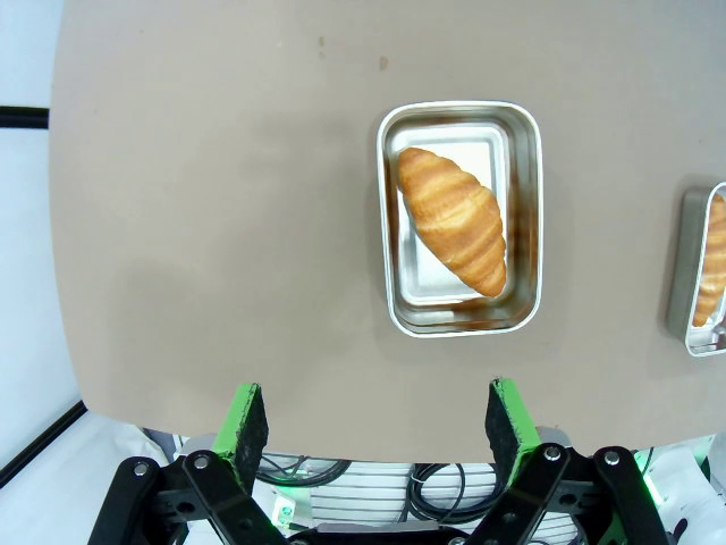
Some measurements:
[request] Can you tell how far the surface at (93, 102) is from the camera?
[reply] Depth: 33.9 centimetres.
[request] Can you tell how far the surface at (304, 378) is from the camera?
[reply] Depth: 40.9 centimetres.
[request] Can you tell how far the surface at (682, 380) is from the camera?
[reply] Depth: 39.5 centimetres.
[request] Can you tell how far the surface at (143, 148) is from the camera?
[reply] Depth: 35.2 centimetres.
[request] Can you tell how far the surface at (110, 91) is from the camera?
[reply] Depth: 33.6 centimetres.
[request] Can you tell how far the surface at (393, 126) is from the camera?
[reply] Depth: 33.5 centimetres.
